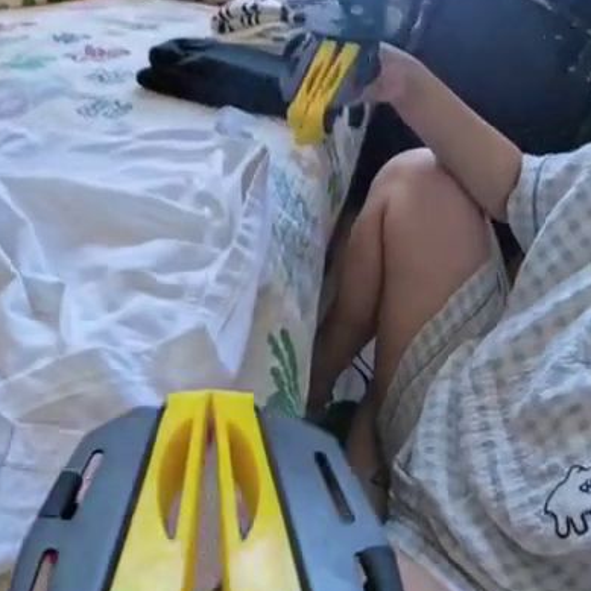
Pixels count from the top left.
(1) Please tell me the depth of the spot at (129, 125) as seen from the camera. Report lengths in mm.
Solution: Approximately 560 millimetres.
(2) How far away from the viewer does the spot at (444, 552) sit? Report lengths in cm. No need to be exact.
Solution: It's roughly 41 centimetres from the lens.
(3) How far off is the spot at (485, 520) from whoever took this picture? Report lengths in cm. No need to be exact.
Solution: Roughly 39 centimetres from the viewpoint.
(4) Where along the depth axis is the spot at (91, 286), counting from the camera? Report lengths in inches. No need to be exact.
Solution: It's about 12 inches away.
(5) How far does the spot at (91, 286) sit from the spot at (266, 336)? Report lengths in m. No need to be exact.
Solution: Approximately 0.17 metres.
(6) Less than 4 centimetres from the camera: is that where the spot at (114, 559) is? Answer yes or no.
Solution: No
